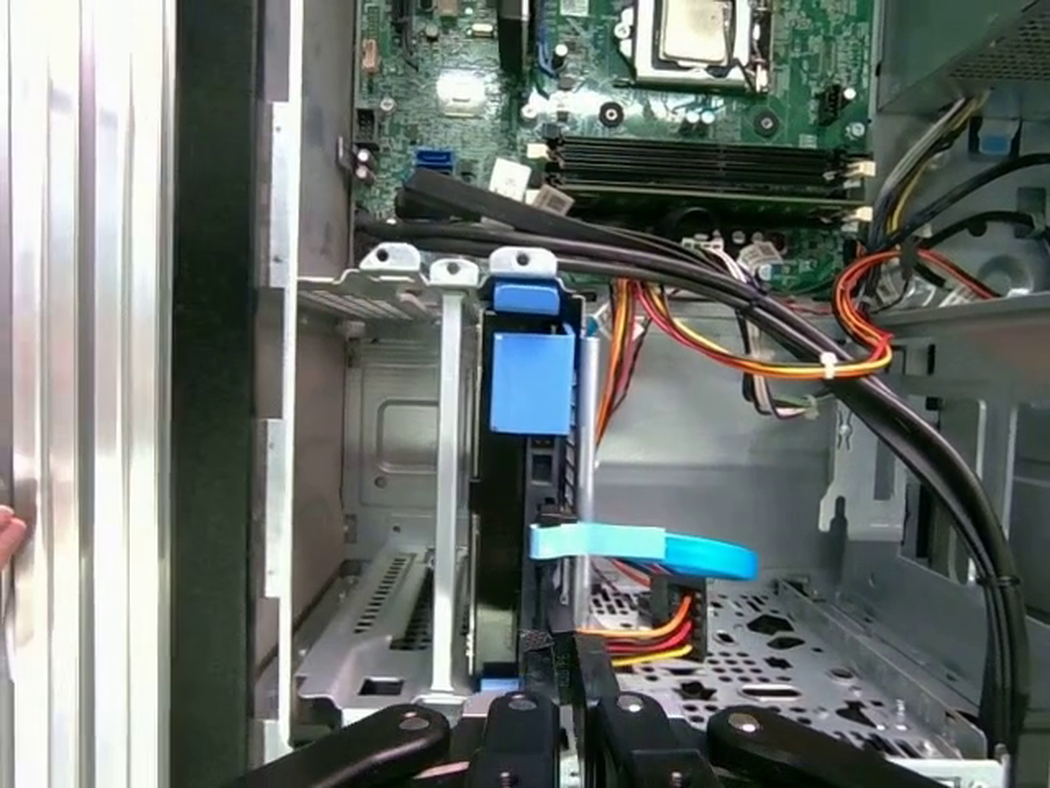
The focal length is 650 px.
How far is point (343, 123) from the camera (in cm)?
28.5
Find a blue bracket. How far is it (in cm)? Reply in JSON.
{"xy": [698, 557], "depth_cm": 16.4}
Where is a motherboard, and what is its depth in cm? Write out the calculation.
Position in the image: (698, 122)
Edges: (356, 146), (867, 146)
Apparent size = 867 - 356 = 511 px
Physical size ~ 24.1 cm
Distance = focal length * physical size / apparent size = 650 * 24.1 / 511 = 30.7 cm
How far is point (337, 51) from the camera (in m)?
0.268
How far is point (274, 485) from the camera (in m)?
0.158
